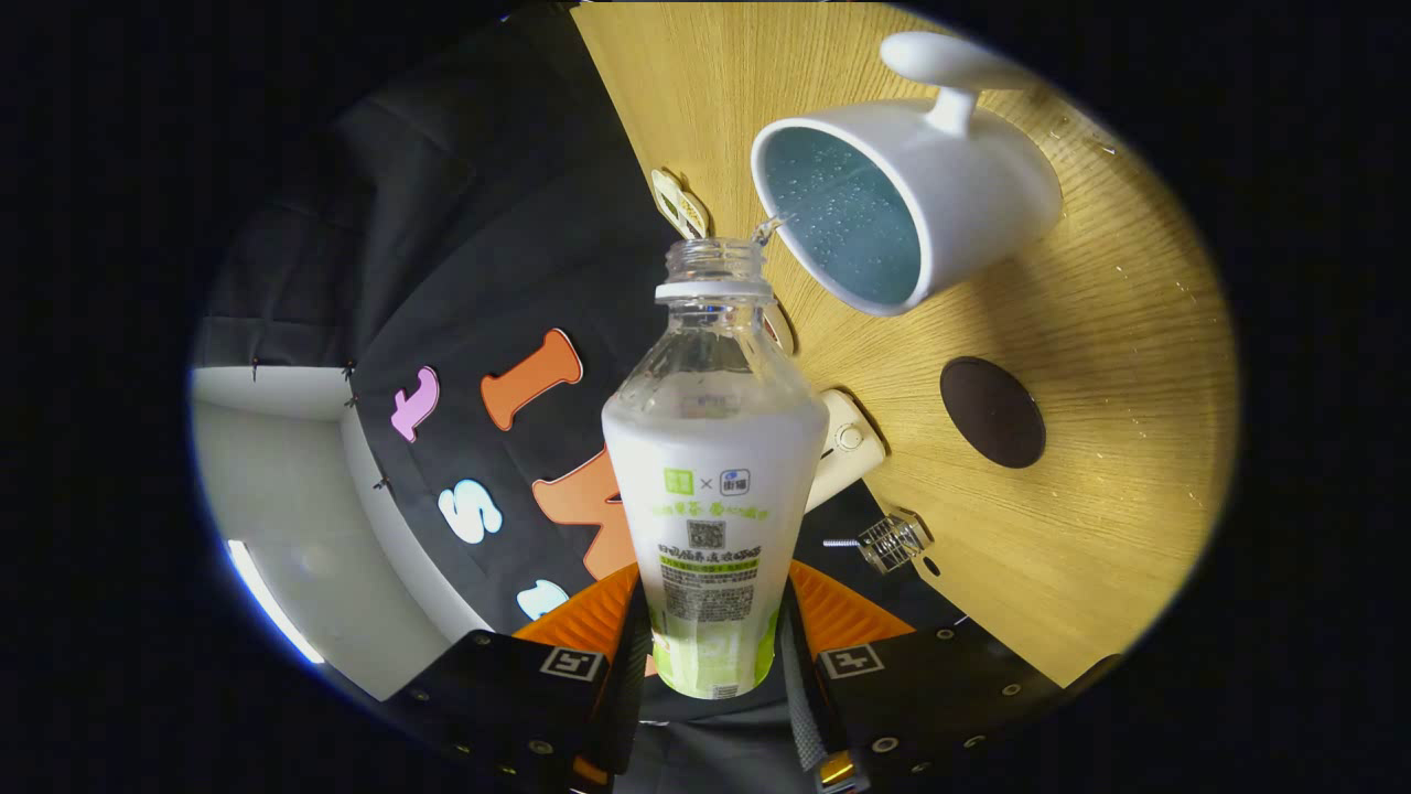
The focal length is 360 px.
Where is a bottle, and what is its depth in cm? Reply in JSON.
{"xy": [714, 474], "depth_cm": 7.6}
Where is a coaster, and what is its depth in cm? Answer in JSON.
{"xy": [992, 412], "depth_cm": 21.9}
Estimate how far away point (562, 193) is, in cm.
78.7
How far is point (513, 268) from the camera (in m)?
0.805
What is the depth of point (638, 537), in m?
0.095
